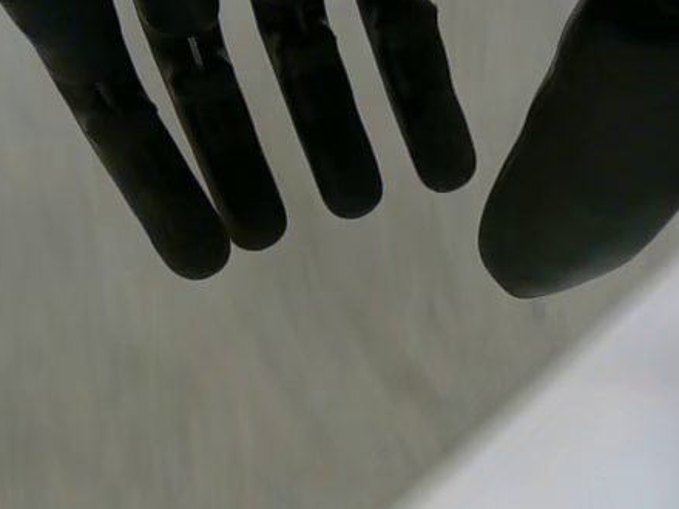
- viewer distance to the spot at (661, 432): 467 millimeters
- distance the spot at (332, 415) to the spot at (152, 451): 165 millimeters
- estimated depth of the spot at (179, 489): 522 millimeters
- range to the spot at (607, 380): 592 millimeters
- depth to the spot at (488, 28): 708 millimeters
- Euclidean distance the spot at (16, 122) to the spot at (488, 28): 506 millimeters
- range to the spot at (16, 122): 517 millimeters
